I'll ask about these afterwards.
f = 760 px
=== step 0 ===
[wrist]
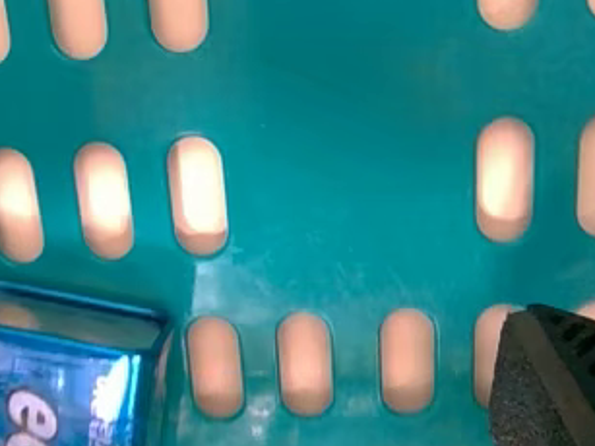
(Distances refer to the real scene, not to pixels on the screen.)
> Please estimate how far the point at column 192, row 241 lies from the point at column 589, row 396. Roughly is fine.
0.08 meters
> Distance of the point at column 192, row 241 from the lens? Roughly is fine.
0.14 meters
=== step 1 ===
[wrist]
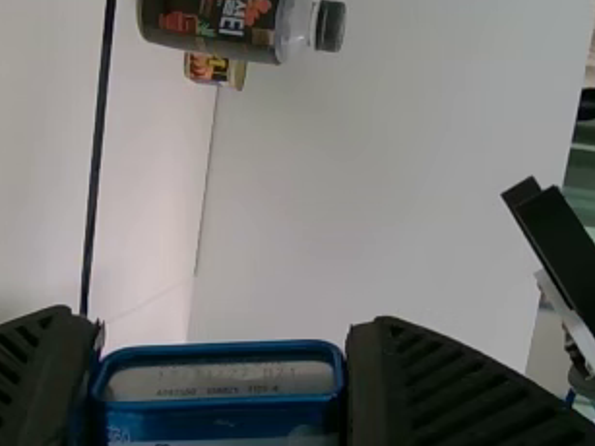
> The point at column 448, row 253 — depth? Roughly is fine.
0.82 meters
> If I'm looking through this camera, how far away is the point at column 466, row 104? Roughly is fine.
0.81 meters
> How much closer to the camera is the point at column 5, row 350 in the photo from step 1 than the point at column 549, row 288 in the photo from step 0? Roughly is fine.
0.04 meters
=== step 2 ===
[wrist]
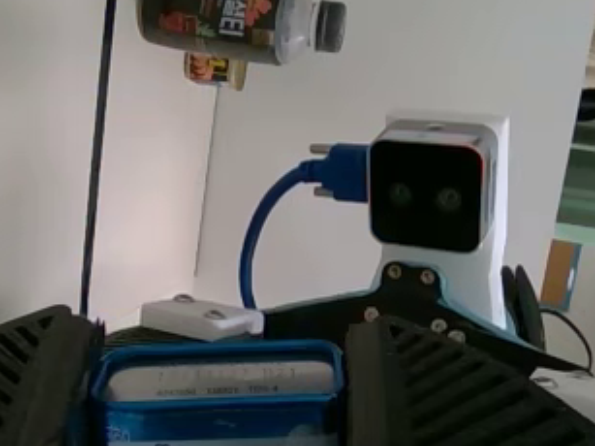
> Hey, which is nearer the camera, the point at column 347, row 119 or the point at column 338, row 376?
The point at column 338, row 376
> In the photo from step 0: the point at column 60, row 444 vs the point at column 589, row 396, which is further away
The point at column 60, row 444
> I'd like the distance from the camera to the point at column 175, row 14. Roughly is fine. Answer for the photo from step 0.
0.13 meters
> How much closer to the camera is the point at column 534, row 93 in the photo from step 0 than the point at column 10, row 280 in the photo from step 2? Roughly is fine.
0.34 meters
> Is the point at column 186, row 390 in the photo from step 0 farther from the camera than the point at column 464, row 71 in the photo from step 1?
Nope
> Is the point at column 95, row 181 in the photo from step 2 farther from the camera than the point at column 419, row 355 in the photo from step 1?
Yep
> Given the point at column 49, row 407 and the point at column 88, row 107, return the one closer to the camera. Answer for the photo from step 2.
The point at column 49, row 407
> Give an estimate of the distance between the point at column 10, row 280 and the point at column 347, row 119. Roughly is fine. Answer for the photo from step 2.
0.45 meters
